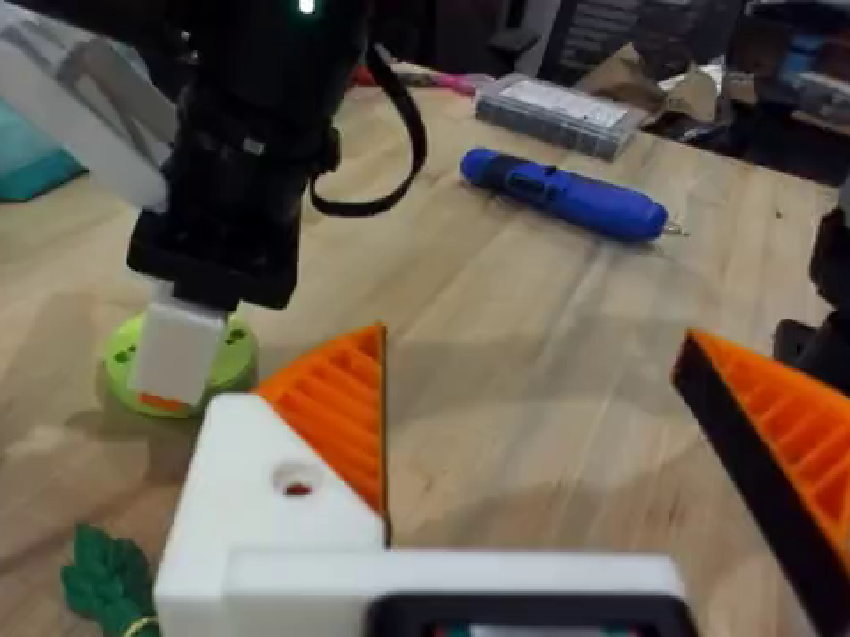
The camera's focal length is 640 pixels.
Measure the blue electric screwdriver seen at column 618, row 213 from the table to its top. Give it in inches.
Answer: 1.6 inches
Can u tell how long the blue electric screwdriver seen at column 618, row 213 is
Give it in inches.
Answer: 9.1 inches
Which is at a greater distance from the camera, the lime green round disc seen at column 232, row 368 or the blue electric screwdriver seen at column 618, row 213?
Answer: the blue electric screwdriver
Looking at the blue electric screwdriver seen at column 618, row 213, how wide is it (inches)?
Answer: 1.7 inches
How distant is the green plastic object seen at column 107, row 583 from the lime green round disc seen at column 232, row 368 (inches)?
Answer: 5.6 inches
